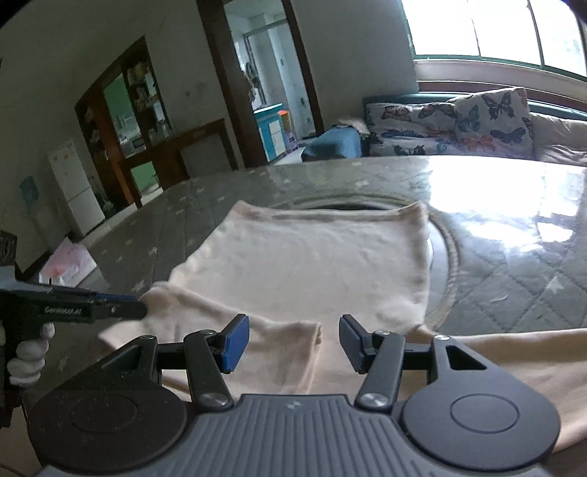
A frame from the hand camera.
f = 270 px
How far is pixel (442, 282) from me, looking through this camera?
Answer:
Somewhere near 21.5 cm.
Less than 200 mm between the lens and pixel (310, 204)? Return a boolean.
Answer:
False
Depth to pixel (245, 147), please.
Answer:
The depth is 245.8 cm.
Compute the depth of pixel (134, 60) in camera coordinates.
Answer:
I'd estimate 224.0 cm.
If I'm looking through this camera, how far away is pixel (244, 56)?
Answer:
321.3 cm or so.
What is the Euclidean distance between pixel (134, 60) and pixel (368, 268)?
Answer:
They're about 366.1 cm apart.
